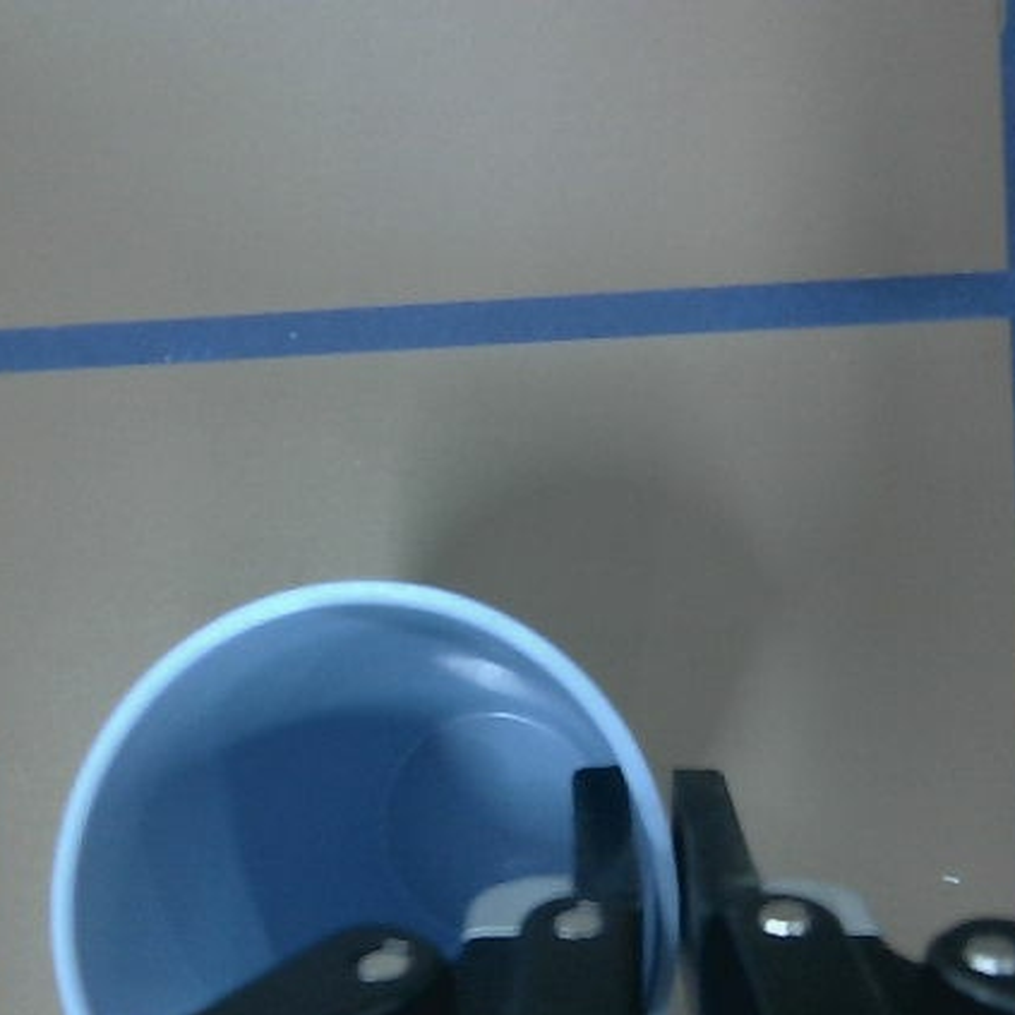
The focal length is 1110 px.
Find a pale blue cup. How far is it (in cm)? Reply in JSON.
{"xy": [289, 841], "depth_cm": 19.3}
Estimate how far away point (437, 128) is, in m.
0.24
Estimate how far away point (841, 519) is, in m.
0.23
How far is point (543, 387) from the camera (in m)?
0.24
